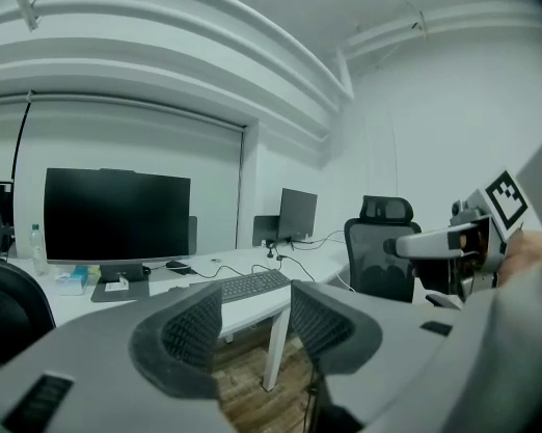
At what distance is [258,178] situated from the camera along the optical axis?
3.872 ft

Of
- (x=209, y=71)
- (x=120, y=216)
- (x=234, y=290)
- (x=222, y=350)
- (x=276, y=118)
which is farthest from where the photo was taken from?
(x=276, y=118)

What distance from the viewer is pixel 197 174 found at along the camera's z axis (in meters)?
1.059

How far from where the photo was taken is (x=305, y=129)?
5.239 ft

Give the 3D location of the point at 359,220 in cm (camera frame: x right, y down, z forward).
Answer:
(53.8, 2.9, 89.9)

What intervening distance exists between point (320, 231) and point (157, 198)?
5.808 ft

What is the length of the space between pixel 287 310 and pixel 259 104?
148.9 cm

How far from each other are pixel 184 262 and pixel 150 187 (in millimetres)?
477

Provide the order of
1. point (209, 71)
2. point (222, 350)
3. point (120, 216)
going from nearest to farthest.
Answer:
1. point (120, 216)
2. point (209, 71)
3. point (222, 350)

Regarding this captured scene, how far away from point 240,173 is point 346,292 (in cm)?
131.9

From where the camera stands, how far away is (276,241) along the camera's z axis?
127.9 cm

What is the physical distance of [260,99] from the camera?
1.116m

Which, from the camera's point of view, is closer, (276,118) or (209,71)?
(209,71)

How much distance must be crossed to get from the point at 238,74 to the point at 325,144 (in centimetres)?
129.0

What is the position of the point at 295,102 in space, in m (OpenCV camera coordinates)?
(0.249, -1.057, 1.252)

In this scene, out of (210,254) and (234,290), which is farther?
(210,254)

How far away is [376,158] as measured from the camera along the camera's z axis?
142.7 cm

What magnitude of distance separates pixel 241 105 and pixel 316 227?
61.32 inches

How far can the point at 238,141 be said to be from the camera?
1255mm

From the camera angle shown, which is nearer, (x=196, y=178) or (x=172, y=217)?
(x=172, y=217)

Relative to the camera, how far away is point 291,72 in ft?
2.739

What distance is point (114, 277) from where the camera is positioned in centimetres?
41.3

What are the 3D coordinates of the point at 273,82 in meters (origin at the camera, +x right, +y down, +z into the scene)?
(0.048, -1.124, 1.064)
